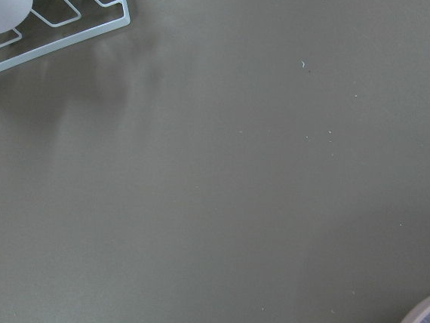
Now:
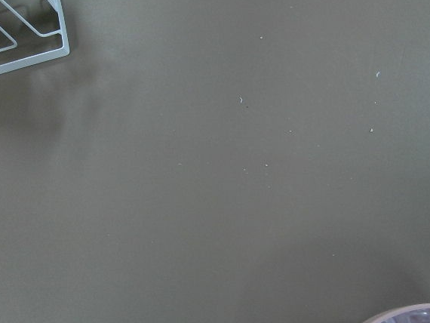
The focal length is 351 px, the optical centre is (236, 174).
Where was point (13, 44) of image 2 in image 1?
[78, 15]
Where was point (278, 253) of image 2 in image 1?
[342, 221]
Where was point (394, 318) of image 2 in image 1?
out of view
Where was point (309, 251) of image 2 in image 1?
[375, 220]
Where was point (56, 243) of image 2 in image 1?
[126, 208]
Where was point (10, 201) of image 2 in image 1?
[82, 169]
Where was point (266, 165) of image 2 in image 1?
[330, 132]
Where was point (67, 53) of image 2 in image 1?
[128, 22]
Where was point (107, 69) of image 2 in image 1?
[167, 37]
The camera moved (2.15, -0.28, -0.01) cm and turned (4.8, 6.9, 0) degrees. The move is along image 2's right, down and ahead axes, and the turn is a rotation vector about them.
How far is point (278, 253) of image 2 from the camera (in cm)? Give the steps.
Match in image 1: (342, 221)
Lens distortion: small
Corrected for the turn = (342, 221) rotated by (-4.8, -6.9, 0) degrees = (298, 250)
Shift in x = 298 - 278 = 20 px
Pixels from centre = 298 - 236 = 62 px
Depth = (focal length * move right - pixels from centre * move ahead) / shift = (351 * 2.15 - 62 * (-0.01)) / 20 = (754.65 - (-0.62)) / 20 = 755.27 / 20 = 37.8 cm
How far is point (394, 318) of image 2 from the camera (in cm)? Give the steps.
Match in image 1: out of view, so can't triangulate
Depth by eye ≈ 27.5 cm
